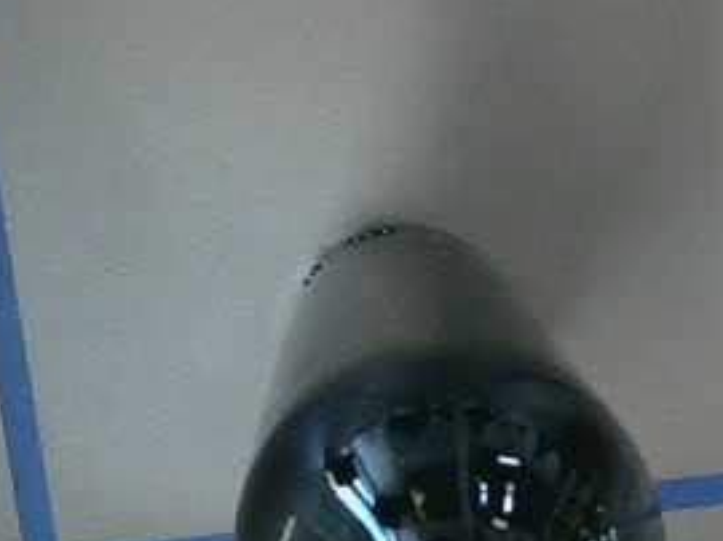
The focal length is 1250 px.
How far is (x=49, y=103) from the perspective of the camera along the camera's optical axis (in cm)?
34.2

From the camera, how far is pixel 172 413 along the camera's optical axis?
1.184 feet

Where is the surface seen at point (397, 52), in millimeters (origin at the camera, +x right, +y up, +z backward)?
(10, 60, -341)

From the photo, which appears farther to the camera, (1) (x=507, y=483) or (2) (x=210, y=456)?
(2) (x=210, y=456)

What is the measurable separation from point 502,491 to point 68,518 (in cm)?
21.0

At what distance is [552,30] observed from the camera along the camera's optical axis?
341 mm

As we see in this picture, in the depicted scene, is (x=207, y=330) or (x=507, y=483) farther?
(x=207, y=330)

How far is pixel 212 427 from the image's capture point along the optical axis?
1.188 feet

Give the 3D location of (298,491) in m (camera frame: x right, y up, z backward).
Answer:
(-0.010, -0.035, -0.199)

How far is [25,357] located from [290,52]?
0.378 feet

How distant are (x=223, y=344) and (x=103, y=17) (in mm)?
97

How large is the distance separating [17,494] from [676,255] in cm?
20.3

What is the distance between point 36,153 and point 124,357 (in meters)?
0.063

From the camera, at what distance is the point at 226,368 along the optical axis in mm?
359

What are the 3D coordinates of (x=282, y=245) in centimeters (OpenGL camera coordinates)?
(-2.2, 0.7, -35.1)

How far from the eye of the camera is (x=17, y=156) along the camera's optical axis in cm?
34.5

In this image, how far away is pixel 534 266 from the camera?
1.163 feet

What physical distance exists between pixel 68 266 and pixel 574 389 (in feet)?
0.602

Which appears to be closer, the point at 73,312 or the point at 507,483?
the point at 507,483

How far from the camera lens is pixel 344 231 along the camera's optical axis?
35.1cm

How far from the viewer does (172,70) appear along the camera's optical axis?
0.341 meters
